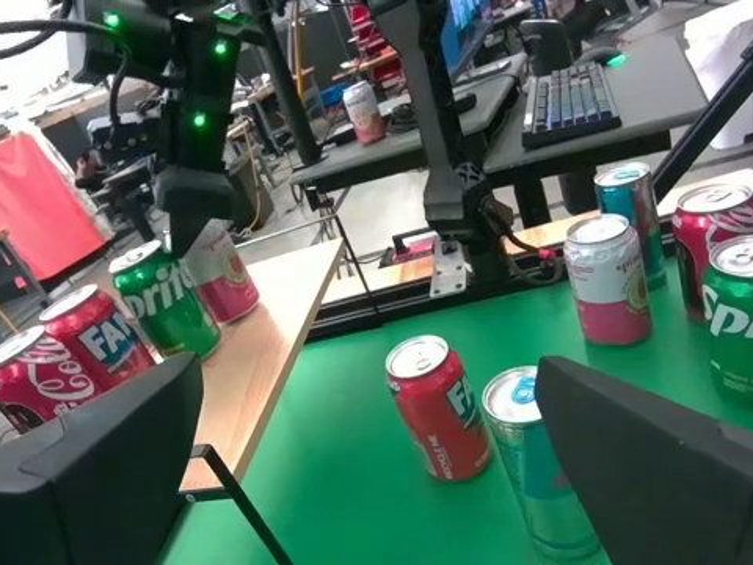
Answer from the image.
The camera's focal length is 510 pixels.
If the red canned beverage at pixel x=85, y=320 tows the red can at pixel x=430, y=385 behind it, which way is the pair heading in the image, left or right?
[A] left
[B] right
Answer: A
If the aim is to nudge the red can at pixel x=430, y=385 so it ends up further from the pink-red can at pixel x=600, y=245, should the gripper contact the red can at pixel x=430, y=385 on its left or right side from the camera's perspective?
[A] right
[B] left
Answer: A
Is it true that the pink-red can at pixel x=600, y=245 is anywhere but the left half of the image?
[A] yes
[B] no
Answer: A
